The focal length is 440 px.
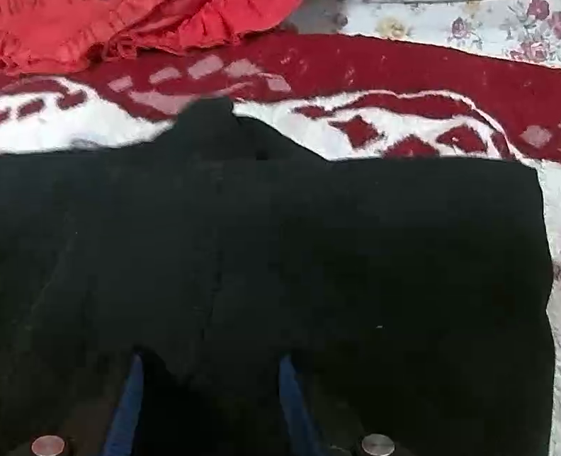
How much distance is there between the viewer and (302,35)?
30.3 centimetres

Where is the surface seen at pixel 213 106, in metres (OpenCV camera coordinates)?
(-0.025, -0.047, 0.162)

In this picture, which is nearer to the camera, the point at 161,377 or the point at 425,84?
the point at 161,377

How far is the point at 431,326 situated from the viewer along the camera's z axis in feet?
0.41

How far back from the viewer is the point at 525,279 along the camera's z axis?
0.13 meters

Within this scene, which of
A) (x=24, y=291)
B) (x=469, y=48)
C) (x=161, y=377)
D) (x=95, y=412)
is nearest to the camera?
(x=95, y=412)

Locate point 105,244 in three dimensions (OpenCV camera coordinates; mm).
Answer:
(-57, 5, 136)

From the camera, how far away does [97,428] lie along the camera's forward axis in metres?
0.08

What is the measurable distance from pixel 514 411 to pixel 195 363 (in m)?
0.10

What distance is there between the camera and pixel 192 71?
0.27m

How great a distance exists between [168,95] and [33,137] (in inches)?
3.51

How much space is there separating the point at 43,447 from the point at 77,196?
110 millimetres

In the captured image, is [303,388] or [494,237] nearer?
[303,388]

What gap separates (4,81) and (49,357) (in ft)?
0.97

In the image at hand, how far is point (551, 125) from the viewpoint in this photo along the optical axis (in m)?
0.22

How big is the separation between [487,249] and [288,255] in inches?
2.53

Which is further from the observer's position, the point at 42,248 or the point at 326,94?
the point at 326,94

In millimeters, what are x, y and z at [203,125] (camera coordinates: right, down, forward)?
(-28, -38, 157)

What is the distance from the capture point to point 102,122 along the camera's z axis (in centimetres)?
24.2

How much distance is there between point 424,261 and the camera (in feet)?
0.42

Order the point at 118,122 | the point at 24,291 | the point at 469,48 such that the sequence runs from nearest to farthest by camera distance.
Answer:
the point at 24,291, the point at 118,122, the point at 469,48

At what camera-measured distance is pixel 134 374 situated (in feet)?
0.33

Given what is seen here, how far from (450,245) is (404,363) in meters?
0.04
